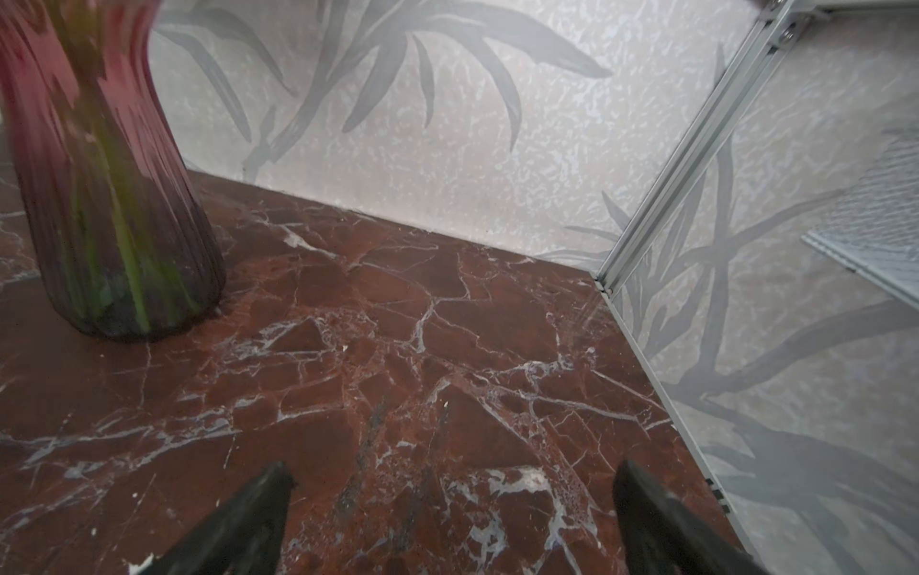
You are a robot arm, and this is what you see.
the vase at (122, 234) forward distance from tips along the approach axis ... 135 millimetres
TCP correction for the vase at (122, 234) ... left 211 millimetres, then up 25 millimetres
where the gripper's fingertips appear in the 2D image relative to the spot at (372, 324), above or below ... below
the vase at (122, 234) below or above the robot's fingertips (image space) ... above
